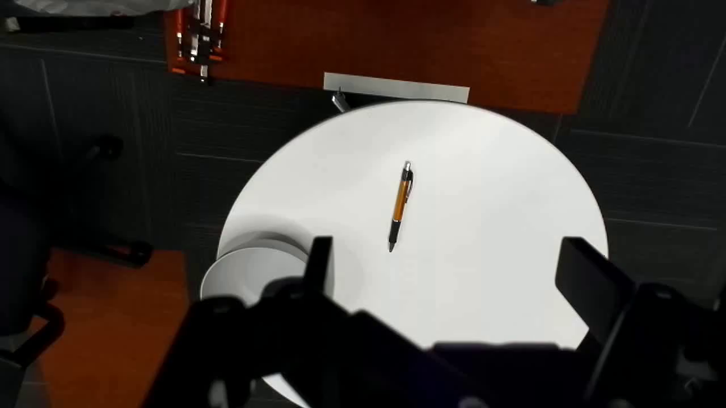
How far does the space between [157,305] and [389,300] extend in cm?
122.1

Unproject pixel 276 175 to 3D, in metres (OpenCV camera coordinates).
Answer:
(-0.122, -0.041, 0.568)

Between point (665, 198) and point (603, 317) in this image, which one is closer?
point (603, 317)

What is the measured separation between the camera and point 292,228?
60.3 cm

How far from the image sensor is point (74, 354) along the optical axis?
1.641 metres

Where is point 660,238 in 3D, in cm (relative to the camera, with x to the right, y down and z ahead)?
(103.3, 11.4, 146.2)

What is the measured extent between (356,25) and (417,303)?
84.8 cm

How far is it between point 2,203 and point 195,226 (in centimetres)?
55.0

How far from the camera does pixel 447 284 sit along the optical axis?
648 millimetres

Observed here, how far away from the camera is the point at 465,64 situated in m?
1.220

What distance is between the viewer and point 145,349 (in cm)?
163.2

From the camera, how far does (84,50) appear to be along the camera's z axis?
118.8cm

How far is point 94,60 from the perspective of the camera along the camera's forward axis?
120.0cm

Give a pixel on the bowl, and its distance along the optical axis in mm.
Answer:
[249,272], 629 mm

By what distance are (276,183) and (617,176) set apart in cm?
123.7

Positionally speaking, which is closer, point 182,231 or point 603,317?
point 603,317

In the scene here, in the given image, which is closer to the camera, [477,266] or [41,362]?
[477,266]

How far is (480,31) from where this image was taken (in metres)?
1.183
